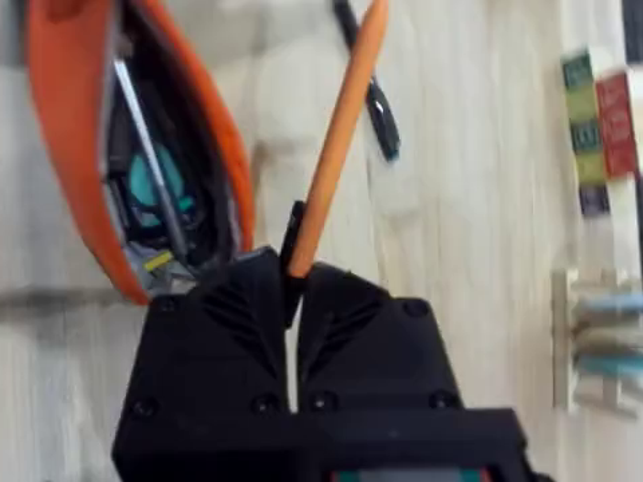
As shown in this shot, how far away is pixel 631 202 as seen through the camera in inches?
20.73

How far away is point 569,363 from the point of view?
465 mm

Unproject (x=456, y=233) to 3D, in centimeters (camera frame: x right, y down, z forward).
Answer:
(11.5, -0.7, 43.1)

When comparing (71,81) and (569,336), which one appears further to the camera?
(569,336)

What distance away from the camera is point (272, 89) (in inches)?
14.20

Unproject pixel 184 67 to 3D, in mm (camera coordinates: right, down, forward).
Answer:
(-68, -86, 237)

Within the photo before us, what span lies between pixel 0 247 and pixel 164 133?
121mm

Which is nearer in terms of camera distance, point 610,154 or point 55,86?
point 55,86

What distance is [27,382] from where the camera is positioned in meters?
0.291

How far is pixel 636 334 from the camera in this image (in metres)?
0.403

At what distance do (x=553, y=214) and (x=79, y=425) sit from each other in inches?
17.22

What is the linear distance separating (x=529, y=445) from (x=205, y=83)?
1.403 ft

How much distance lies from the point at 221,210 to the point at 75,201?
0.084 m

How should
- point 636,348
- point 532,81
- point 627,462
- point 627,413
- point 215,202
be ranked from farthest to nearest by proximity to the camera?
point 627,462, point 532,81, point 627,413, point 636,348, point 215,202

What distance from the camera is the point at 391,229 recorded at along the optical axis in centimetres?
40.4

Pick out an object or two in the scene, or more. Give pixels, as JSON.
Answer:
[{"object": "orange pen", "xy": [338, 134]}]

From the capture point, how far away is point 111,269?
28.0 cm

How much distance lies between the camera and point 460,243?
0.434 m
